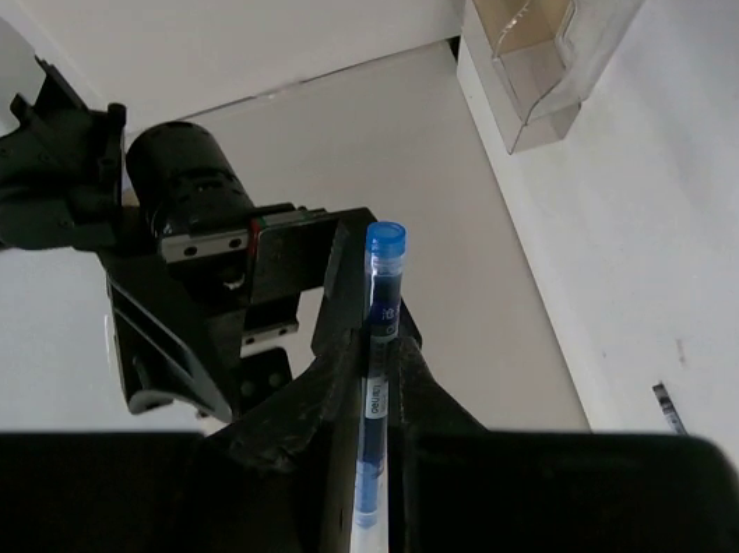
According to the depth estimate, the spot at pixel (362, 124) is 89.7 cm from the camera.
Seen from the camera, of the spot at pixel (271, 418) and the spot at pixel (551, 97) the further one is the spot at pixel (551, 97).
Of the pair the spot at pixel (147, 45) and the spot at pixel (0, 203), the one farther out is the spot at pixel (147, 45).
